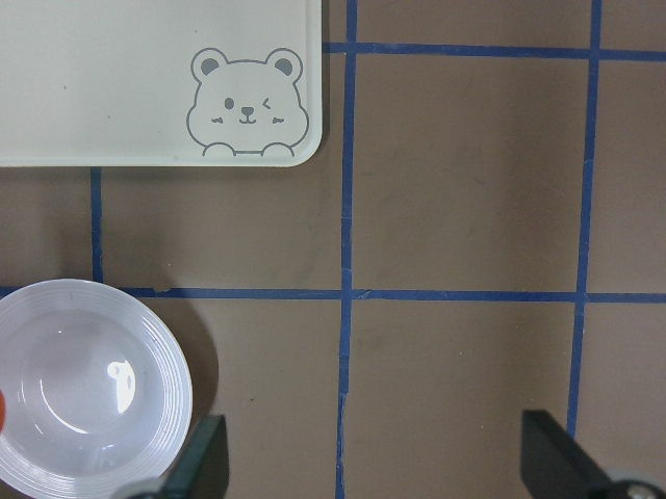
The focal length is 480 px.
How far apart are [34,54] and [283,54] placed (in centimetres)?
23.4

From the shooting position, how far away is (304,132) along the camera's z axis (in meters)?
0.47

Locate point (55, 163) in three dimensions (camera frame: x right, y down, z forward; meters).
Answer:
(-0.267, -0.082, 0.461)

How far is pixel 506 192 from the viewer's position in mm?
480

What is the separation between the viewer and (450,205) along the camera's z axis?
0.48 m

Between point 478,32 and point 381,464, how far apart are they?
44.4cm

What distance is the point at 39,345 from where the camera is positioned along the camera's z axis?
1.536 feet

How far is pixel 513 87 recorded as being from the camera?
46.9 centimetres

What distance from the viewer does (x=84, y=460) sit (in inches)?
18.77

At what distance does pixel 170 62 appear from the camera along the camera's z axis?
456 mm

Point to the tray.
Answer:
(125, 94)

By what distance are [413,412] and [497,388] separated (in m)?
0.09

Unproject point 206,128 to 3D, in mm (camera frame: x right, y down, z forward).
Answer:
(-123, -116, 464)

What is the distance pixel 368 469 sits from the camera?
0.51 metres

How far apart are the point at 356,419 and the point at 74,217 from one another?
1.137ft

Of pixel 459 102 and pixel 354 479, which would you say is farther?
pixel 354 479

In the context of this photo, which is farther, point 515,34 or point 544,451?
point 515,34
